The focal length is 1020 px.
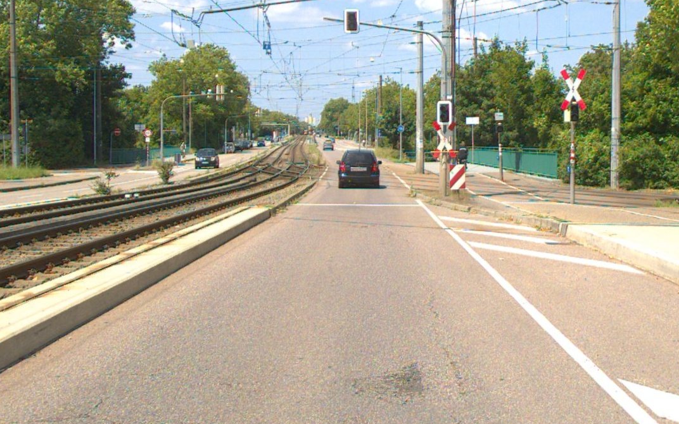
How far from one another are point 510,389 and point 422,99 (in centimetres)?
5358

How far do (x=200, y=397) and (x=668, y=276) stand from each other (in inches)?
328

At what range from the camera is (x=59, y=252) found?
1535 cm

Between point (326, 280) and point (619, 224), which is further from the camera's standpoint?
point (619, 224)

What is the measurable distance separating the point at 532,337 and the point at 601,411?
2.53m

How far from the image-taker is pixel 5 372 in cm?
738

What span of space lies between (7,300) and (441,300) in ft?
14.3

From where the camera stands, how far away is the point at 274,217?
25.8 m

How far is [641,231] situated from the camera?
1738 centimetres

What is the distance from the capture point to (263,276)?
43.2 ft

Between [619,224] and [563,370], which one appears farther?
[619,224]

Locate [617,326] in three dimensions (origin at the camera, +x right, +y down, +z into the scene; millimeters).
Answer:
(2558, 1008, 9324)

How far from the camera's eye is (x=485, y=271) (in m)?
13.8

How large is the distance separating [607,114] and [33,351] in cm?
3814

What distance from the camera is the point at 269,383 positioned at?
707cm

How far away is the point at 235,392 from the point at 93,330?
2.76m

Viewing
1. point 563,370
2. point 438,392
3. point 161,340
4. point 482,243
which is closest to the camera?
point 438,392

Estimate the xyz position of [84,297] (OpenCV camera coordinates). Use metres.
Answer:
(-2.35, 0.75, 9.69)

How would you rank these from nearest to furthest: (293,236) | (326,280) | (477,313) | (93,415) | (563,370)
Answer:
(93,415)
(563,370)
(477,313)
(326,280)
(293,236)

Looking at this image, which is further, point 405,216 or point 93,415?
point 405,216

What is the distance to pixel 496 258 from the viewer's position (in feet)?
51.3

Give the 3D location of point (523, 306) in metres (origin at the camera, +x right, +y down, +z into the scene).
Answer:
(1.93, 0.94, 10.69)

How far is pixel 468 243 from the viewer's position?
18.1 m
